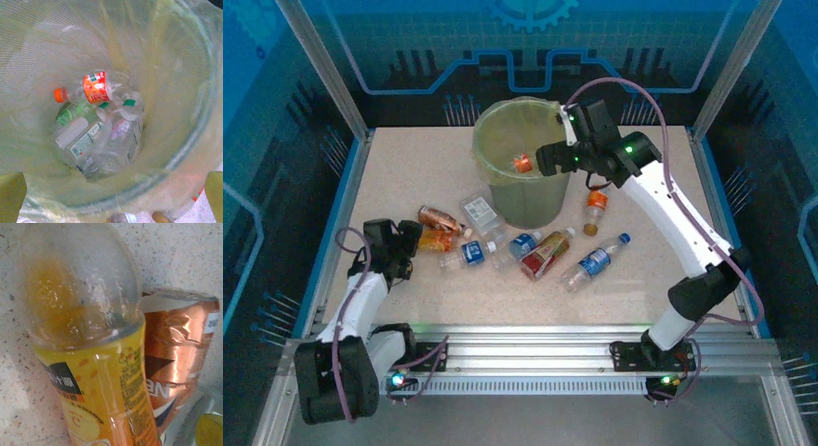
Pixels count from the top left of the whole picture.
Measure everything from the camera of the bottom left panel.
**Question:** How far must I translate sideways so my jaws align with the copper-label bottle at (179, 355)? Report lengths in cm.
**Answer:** right by 6.5 cm

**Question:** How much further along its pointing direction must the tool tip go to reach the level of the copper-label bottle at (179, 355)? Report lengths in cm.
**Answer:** 6.7 cm

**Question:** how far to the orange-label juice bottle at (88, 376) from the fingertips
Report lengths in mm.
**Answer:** 21 mm

